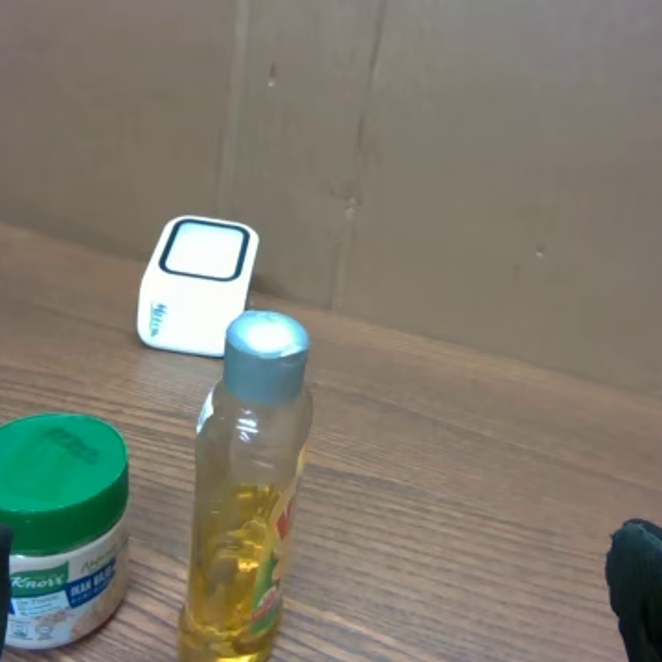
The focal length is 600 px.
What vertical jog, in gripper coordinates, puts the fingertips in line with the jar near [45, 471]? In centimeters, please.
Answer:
For the arm to point straight at the jar near [45, 471], its up/down shift in the gripper's own frame is 8.5 cm down.
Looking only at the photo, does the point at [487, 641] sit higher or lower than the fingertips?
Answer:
In the photo, the point at [487, 641] appears lower than the fingertips.
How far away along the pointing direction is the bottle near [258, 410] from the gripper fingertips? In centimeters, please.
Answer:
Around 11.3 cm to go.
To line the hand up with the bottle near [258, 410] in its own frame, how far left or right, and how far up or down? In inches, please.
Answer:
It's 1.0 in to the left and 1.8 in down.
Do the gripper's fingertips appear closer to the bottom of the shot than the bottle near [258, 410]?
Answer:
Yes.
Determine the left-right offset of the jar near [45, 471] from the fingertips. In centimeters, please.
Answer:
Something like 11.6 cm to the left.
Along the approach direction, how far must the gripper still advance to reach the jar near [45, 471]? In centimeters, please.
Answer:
12.6 cm in the pointing direction.
